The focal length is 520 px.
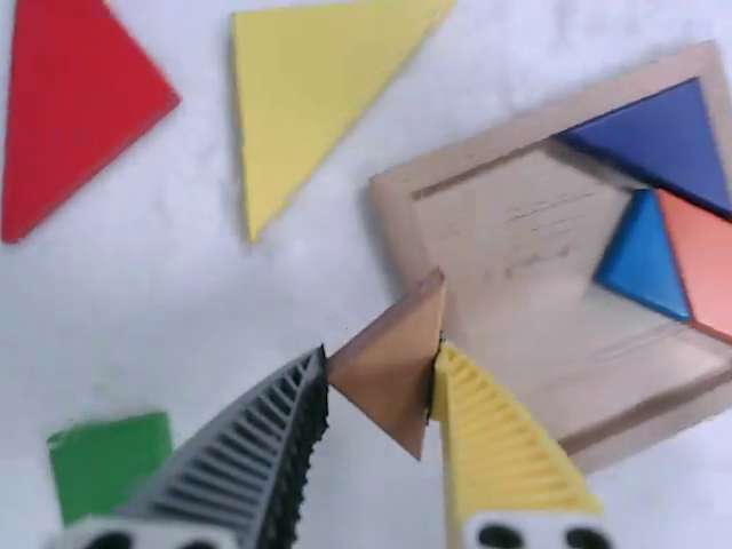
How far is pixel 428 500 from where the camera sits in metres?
0.179

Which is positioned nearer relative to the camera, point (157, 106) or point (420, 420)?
point (420, 420)

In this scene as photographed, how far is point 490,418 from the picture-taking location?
0.330ft

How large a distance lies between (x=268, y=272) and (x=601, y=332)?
0.377ft

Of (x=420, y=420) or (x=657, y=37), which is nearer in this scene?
(x=420, y=420)

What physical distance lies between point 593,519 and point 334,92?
131 millimetres

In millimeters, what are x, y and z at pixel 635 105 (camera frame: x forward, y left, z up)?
(167, -86, 55)

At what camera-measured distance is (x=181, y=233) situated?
0.166 m

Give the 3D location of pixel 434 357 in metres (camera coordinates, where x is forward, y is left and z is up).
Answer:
(0.119, -0.016, -0.019)

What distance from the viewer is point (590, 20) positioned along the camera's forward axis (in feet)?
0.559

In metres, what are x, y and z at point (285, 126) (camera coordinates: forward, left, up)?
(0.158, 0.025, 0.046)

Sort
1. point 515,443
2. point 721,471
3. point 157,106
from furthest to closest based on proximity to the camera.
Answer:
point 721,471, point 157,106, point 515,443

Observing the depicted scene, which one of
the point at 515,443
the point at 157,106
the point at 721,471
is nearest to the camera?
the point at 515,443

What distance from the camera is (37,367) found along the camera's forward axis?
6.55 inches

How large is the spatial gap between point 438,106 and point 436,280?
0.076m

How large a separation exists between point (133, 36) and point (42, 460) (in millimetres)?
139

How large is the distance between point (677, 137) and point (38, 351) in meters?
0.218

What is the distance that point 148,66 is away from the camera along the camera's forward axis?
0.507 ft

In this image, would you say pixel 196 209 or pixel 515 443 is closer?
pixel 515 443

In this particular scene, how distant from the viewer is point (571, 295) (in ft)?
0.579

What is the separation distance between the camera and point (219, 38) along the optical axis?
16.3 cm

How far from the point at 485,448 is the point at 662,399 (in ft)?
0.394

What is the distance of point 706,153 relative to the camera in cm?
17.0
